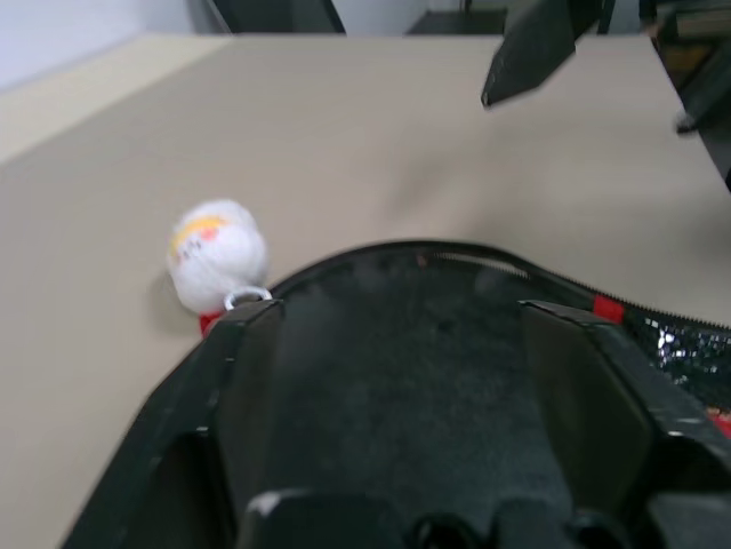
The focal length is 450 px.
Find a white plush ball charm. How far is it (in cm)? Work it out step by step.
Position in the image: (217, 254)
Edge pixels: (171, 276), (260, 234)
Size in pixels = √((260 - 171)² + (276 - 234)²) = 98 px
Actual size ≈ 5.2 cm
Depth = focal length · actual size / size in pixels = 450 · 5.2 / 98 = 23.9 cm
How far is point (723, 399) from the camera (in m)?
0.180
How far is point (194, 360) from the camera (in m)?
0.070
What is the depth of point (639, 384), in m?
0.065
